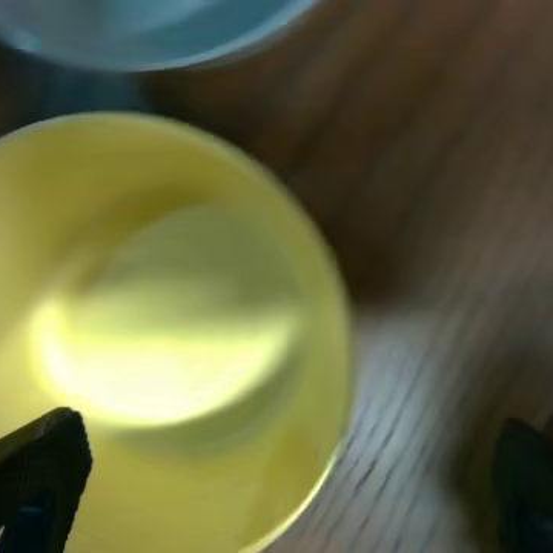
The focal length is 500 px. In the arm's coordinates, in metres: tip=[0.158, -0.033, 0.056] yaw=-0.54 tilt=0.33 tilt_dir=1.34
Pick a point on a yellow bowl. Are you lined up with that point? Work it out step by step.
Yellow bowl: pixel (203, 483)
Spot straight below the gripper: (304, 362)
Gap right in the picture ≈ -0.031 m
Gap up in the picture ≈ -0.040 m
Picture right, in the arm's axes = (cos(yaw), sin(yaw)) = (cos(-0.54), sin(-0.54)) = (0.858, -0.514)
Picture up, in the arm's axes = (-sin(yaw), cos(yaw)) = (0.514, 0.858)
Move = gap right × picture right + gap up × picture up = -0.031 × (0.858, -0.514) + (-0.040) × (0.514, 0.858) = (-0.047, -0.018) m
Goal = tip + move = (0.158, -0.033) + (-0.047, -0.018) = (0.111, -0.051) m
Distance to move = √((-0.047)² + (-0.018)²) = 0.050 m
Lined up (within 0.02 m)? 0.050 ≥ 0.02, so no
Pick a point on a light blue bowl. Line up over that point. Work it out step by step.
Light blue bowl: pixel (108, 36)
Spot straight below the gripper: (304, 362)
Gap right in the picture ≈ -0.065 m
Gap up in the picture ≈ 0.102 m
Picture right, in the arm's axes = (cos(yaw), sin(yaw)) = (cos(-0.54), sin(-0.54)) = (0.858, -0.514)
Picture up, in the arm's axes = (-sin(yaw), cos(yaw)) = (0.514, 0.858)
Move = gap right × picture right + gap up × picture up = -0.065 × (0.858, -0.514) + 0.102 × (0.514, 0.858) = (-0.003, 0.121) m
Goal = tip + move = (0.158, -0.033) + (-0.003, 0.121) = (0.155, 0.088) m
Distance to move = √((-0.003)² + 0.121²) = 0.121 m
Lined up before moving (within 0.02 m)? 0.121 ≥ 0.02, so no
